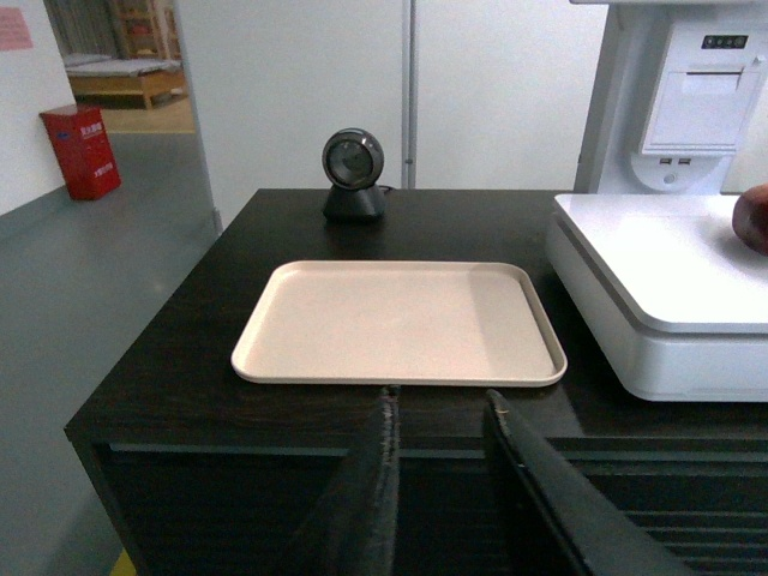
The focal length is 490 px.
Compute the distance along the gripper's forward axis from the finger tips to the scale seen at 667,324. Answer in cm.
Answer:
21.8 cm.
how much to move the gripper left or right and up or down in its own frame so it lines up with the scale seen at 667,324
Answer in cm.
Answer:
Right: 19.1 cm, then down: 12.5 cm.
